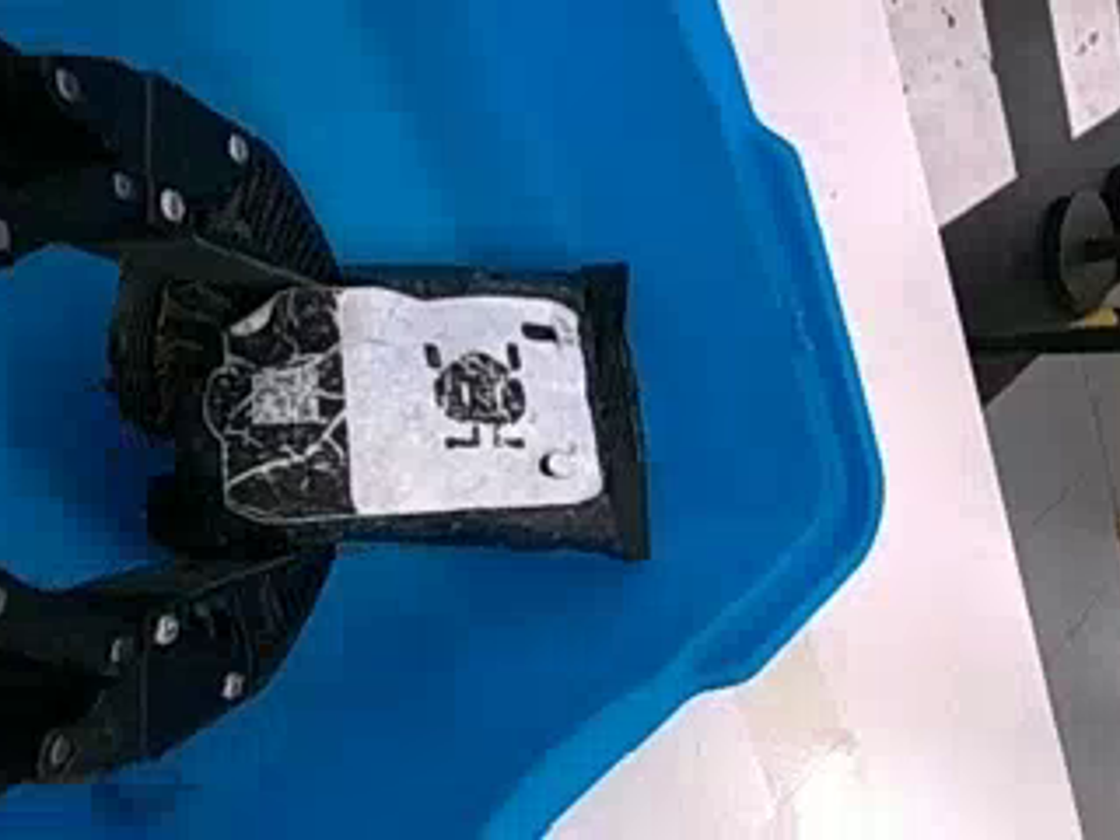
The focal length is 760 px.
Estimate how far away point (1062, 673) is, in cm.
213.8
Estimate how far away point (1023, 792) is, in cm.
43.4
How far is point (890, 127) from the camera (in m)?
0.34
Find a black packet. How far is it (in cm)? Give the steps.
Pixel: (404, 411)
Edge pixels: (141, 413), (638, 413)
Apparent span = 638 - 141 = 497 px
Real span: about 12.6 cm
Distance from the camera = focal length * real span / apparent span = 760 * 12.6 / 497 = 19.3 cm
